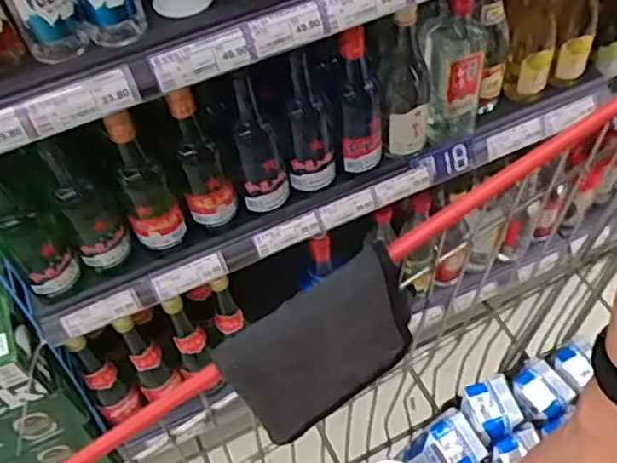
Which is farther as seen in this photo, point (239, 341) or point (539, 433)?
point (539, 433)

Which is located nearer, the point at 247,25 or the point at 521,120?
the point at 247,25

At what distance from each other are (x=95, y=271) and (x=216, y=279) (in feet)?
0.54

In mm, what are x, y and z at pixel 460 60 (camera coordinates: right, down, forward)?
(193, -217, 822)

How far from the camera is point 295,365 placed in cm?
42.7

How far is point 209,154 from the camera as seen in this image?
0.77 metres

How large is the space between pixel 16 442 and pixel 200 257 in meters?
0.40

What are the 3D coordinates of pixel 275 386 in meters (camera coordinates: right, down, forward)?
(-0.022, 0.104, 0.432)

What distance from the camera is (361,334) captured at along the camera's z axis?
43.9 cm

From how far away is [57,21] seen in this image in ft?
1.89

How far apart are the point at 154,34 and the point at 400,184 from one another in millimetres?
436

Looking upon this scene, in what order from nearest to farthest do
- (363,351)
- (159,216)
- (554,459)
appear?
(363,351) → (554,459) → (159,216)

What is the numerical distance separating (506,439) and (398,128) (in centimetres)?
42.7

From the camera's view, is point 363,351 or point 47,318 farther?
point 47,318

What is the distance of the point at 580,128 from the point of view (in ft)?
1.34

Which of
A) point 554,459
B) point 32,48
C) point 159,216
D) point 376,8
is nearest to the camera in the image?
point 554,459

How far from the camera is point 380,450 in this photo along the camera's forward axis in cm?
67.8

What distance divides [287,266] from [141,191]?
311mm

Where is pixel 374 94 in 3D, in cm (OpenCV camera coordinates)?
(8.5, -17.7, 83.9)

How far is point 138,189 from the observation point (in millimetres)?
774

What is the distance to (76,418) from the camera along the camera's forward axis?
3.221 feet

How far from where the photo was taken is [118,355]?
3.538ft

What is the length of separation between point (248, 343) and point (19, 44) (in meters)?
0.40
